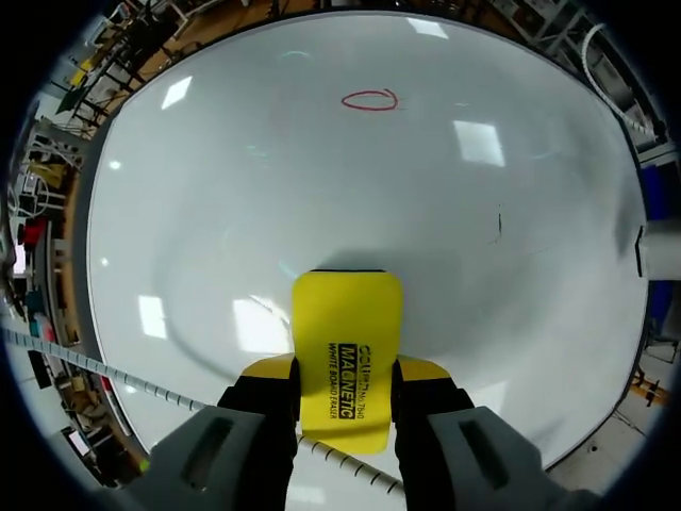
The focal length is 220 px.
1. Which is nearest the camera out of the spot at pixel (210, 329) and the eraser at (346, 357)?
the eraser at (346, 357)
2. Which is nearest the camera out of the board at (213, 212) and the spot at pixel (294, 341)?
the spot at pixel (294, 341)
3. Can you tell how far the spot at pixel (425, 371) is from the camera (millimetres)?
81 millimetres
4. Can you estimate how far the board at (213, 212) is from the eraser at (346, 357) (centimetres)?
12.1 centimetres
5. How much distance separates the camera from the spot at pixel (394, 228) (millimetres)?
121 millimetres
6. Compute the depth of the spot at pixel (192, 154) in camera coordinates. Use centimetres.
13.1 centimetres
